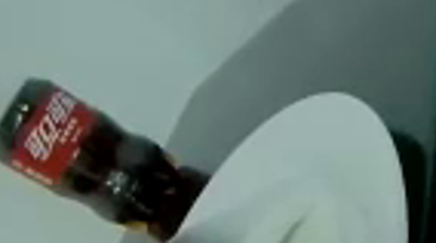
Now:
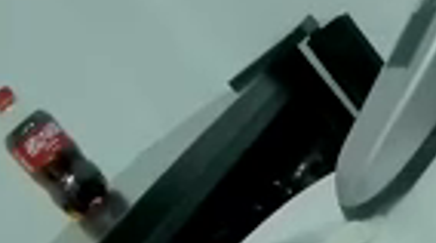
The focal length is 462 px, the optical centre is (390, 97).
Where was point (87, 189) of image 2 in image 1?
[149, 180]
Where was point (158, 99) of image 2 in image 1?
[176, 18]
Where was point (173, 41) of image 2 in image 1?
out of view
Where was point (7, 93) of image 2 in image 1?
out of view
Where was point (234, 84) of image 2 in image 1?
out of view
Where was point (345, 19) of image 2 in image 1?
out of view
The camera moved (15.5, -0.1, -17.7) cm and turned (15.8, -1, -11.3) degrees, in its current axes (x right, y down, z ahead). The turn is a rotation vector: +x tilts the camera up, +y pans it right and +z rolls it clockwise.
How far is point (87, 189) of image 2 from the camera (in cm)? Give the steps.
Match in image 1: (149, 180)
Lens distortion: too large to triangulate
Depth by eye ≈ 43.5 cm
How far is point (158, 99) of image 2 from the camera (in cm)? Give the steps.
Match in image 1: (176, 18)
Lens distortion: too large to triangulate
Depth by eye ≈ 83.2 cm
